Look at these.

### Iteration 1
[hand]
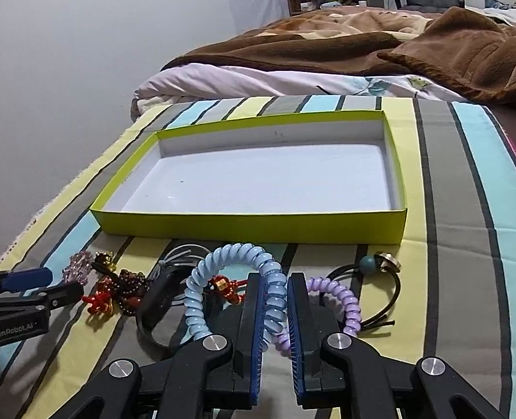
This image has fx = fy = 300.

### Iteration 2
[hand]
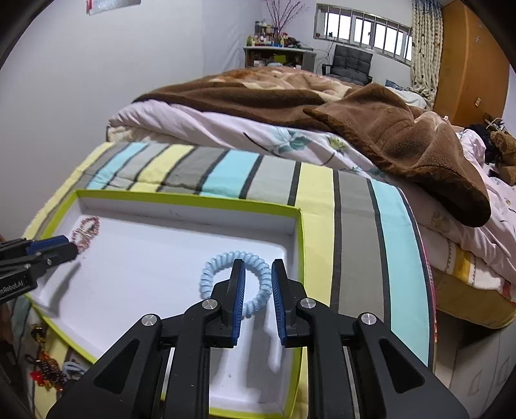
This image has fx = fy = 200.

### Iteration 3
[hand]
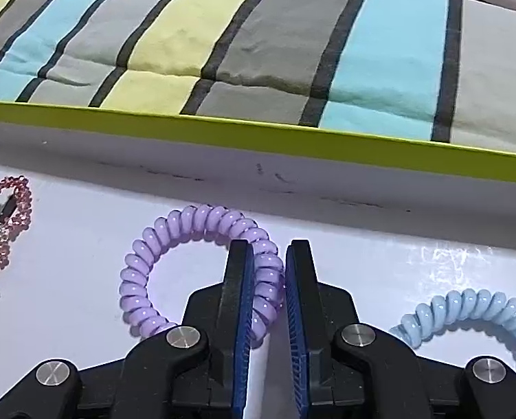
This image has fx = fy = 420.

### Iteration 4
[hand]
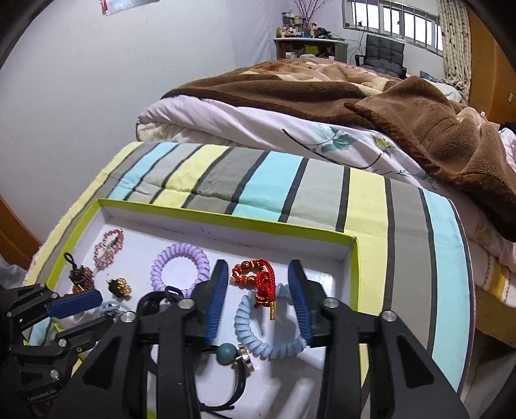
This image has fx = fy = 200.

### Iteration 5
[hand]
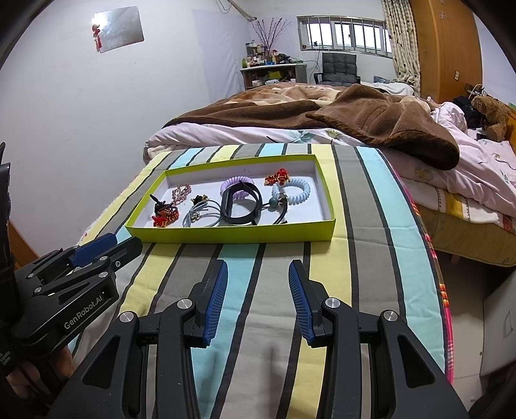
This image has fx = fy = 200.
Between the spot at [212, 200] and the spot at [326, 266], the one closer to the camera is the spot at [326, 266].
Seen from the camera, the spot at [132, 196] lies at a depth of 14.2 inches.
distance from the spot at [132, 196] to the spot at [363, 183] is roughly 17.4 inches
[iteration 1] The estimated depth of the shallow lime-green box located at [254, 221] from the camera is 8.4 inches.
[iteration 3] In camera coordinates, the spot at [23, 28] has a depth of 9.1 inches.
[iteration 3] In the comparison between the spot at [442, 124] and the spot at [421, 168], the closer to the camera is the spot at [421, 168].
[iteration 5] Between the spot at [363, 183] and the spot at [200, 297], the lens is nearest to the spot at [200, 297].
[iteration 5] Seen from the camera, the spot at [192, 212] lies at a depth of 10.7 inches.
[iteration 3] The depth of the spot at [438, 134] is 5.8 inches.
